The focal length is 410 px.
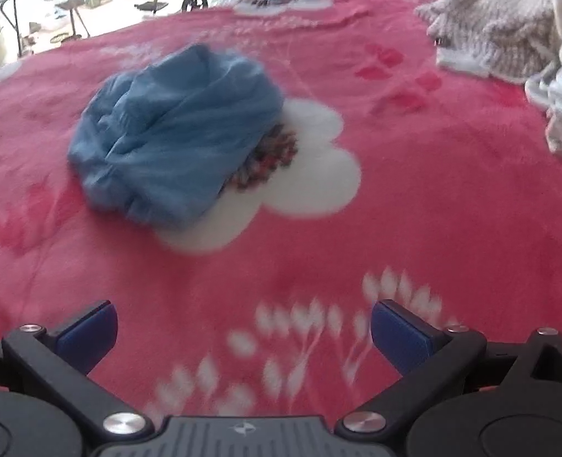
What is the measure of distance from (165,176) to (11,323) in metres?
0.17

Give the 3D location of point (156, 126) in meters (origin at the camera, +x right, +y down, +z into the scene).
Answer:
(-0.114, -0.094, 0.359)

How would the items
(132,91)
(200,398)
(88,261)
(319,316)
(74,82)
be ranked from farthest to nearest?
(74,82) > (132,91) > (88,261) > (319,316) > (200,398)

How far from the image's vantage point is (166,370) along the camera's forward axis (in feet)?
0.79

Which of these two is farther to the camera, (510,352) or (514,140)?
(514,140)

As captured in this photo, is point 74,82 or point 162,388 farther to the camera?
point 74,82

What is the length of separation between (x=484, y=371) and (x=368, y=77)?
1.571ft

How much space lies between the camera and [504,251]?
0.29 m

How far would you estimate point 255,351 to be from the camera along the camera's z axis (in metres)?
0.25

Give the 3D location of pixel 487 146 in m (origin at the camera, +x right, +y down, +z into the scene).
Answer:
(0.218, -0.082, 0.388)

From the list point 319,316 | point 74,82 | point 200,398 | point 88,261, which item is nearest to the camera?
point 200,398

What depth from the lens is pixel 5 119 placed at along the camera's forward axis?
47.9 centimetres

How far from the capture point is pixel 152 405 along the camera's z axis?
0.735 ft

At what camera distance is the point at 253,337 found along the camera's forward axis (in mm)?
255

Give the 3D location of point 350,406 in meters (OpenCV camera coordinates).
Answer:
(0.041, 0.103, 0.222)

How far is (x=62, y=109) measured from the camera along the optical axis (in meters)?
0.48

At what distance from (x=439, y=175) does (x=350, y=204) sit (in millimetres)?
96

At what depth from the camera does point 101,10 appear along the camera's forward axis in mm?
2340

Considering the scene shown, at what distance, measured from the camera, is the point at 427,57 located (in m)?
0.54

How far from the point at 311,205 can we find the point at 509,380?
27.1cm

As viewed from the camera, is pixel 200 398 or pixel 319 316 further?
pixel 319 316

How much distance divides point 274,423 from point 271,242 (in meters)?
0.25

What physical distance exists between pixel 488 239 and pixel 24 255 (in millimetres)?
389
